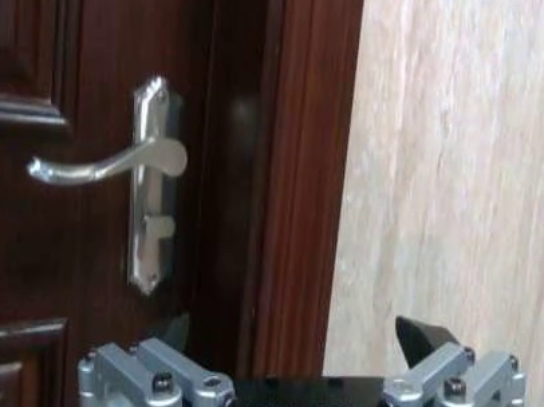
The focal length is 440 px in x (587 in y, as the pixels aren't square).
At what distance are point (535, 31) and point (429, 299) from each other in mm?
272

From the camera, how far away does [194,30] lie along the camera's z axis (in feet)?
1.331

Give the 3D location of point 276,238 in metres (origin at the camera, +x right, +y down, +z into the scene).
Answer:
(0.004, 0.021, 0.356)

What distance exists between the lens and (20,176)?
36.0 centimetres

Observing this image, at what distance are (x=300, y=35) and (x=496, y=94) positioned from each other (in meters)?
0.279

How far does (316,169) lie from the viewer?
357 mm

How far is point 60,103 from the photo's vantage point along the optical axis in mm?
366

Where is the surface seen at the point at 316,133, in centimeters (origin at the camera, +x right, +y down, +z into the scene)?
(3.6, -4.3, 35.2)

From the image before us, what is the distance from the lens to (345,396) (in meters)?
0.137

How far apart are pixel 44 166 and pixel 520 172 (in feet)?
1.718

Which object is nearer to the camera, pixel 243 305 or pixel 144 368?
pixel 144 368

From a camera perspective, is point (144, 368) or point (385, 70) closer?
point (144, 368)

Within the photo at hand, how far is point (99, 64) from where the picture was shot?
0.374m

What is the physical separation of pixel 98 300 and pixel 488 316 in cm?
45.9

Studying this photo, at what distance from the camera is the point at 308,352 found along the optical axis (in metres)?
0.383

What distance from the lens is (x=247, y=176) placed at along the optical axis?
36.5cm

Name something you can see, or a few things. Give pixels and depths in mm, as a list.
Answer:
- silver lever handle [105, 164]: 340 mm

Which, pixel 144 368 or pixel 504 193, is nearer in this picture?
pixel 144 368
